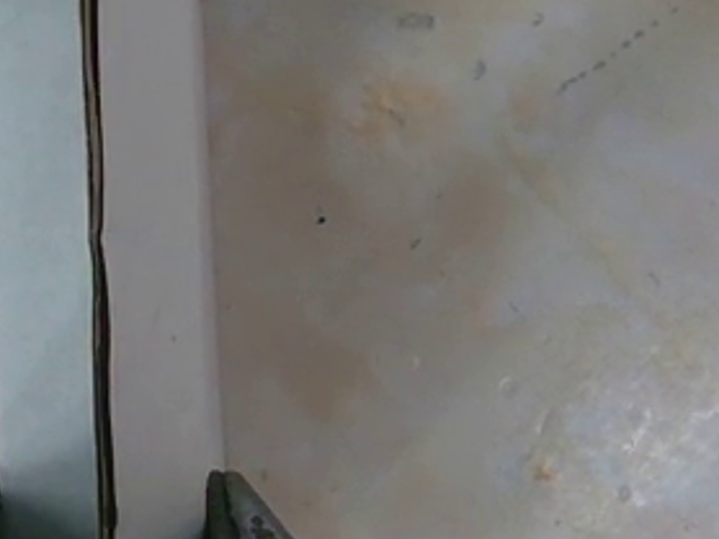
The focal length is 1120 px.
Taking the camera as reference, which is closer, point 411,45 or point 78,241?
point 78,241

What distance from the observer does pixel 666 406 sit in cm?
19.9

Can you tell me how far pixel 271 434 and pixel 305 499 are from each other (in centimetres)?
1.3

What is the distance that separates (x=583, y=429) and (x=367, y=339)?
4.0cm

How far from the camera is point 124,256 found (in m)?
0.124

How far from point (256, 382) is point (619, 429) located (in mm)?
63

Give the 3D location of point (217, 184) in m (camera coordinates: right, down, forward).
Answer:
(-0.026, -0.015, 0.201)

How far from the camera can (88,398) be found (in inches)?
4.69

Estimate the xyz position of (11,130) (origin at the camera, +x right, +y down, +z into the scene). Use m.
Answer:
(-0.038, -0.015, 0.118)

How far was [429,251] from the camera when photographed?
19.9cm

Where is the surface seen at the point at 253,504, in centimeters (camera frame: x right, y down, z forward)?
(-1.2, 2.7, 12.7)

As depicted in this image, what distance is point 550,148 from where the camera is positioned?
0.195 metres

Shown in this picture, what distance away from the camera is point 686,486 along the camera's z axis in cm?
20.1

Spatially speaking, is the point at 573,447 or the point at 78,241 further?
the point at 573,447

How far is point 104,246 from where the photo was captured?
118 mm

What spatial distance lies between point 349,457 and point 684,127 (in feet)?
0.257

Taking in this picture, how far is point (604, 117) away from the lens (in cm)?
19.4

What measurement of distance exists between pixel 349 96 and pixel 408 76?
10mm

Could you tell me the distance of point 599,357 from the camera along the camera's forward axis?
19.9 centimetres

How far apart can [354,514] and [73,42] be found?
117 mm
